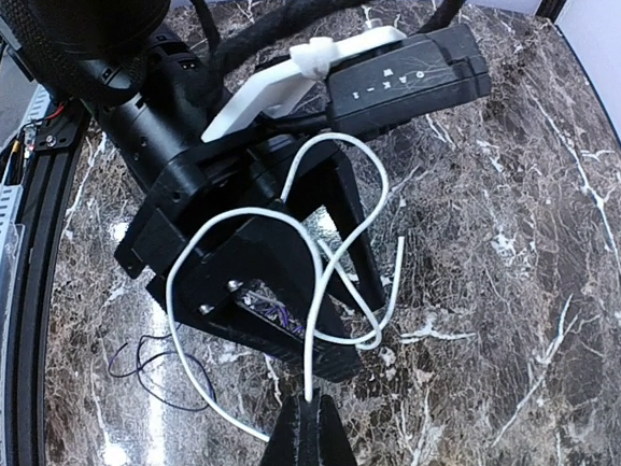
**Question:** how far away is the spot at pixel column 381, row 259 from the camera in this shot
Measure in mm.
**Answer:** around 326 millimeters

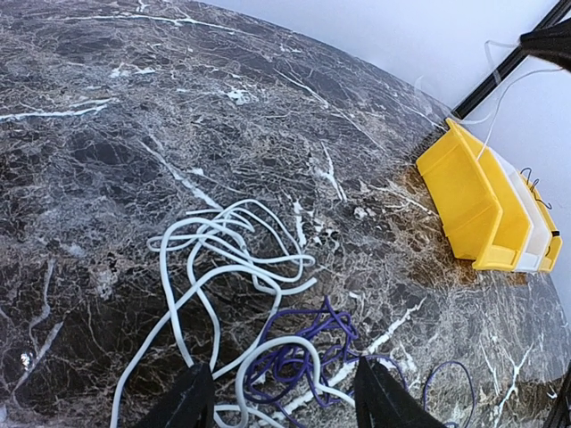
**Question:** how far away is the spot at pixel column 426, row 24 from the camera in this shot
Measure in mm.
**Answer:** around 519 millimeters

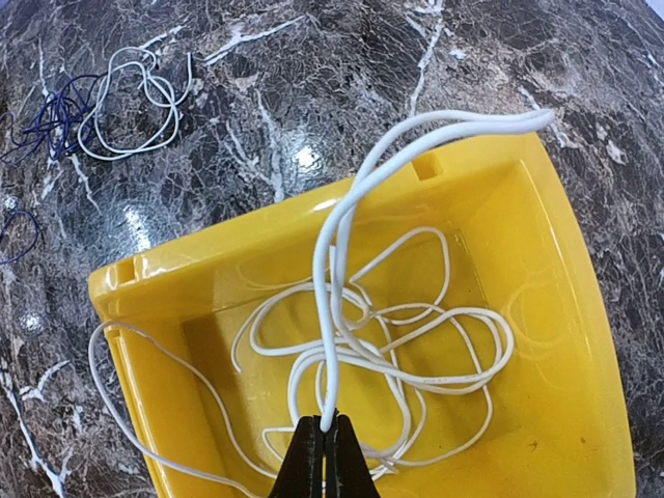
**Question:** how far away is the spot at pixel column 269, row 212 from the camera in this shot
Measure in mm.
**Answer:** around 89 millimeters

